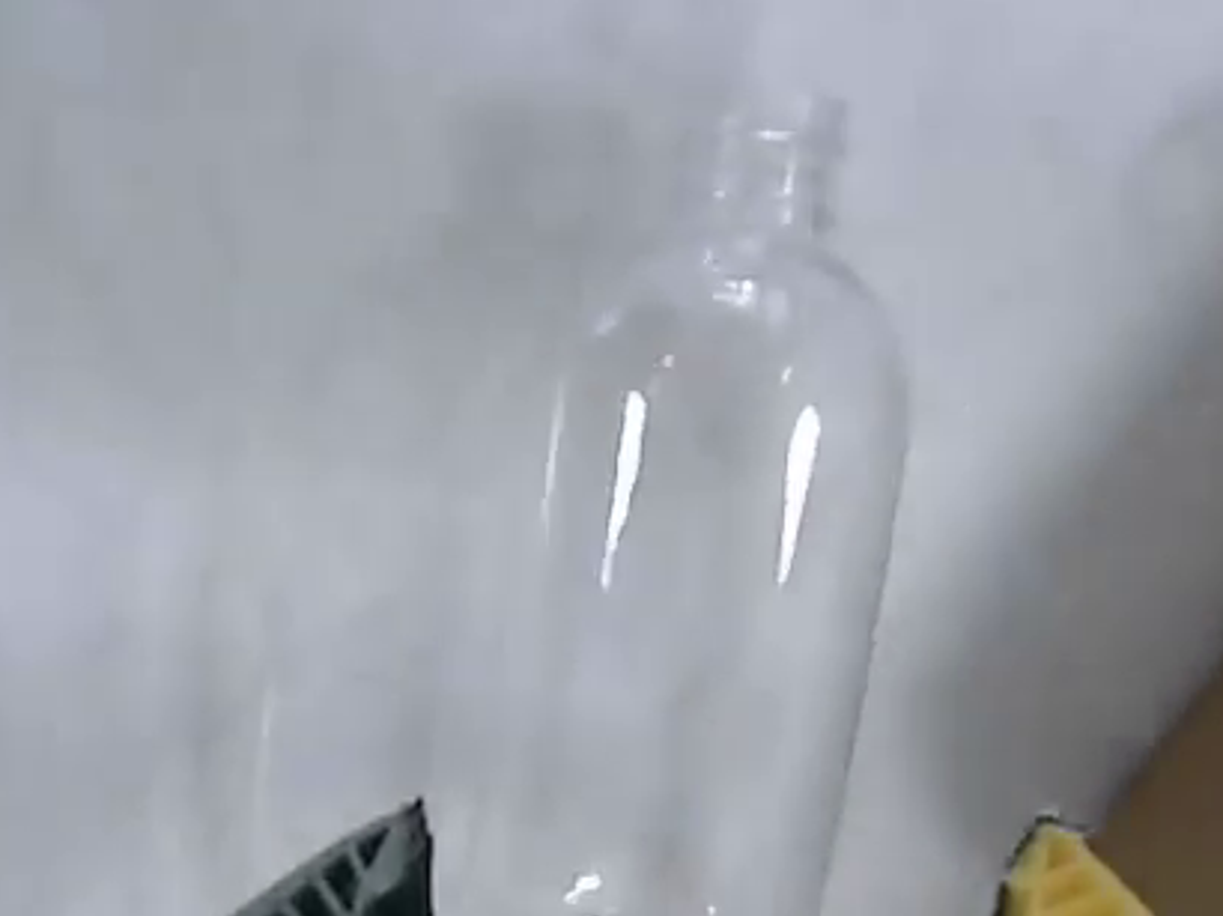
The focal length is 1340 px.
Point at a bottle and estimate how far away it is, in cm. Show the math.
Pixel: (696, 580)
Endpoints: (510, 585), (868, 649)
Size in pixels = √((868 − 510)² + (649 − 585)²) = 364 px
Real size ≈ 4.8 cm
Depth = focal length × real size ÷ size in pixels = 1340 × 4.8 ÷ 364 = 17.7 cm
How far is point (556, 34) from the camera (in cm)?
15.8
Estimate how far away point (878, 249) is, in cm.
16.7
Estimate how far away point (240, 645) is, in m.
0.167
